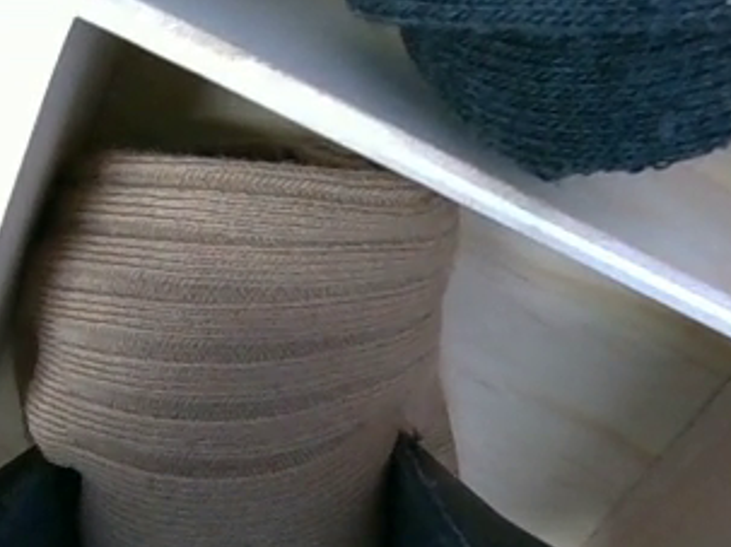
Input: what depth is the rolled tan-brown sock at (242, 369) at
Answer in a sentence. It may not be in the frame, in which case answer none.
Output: It's about 10.8 cm away.
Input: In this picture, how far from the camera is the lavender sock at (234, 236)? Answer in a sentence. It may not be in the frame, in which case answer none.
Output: none
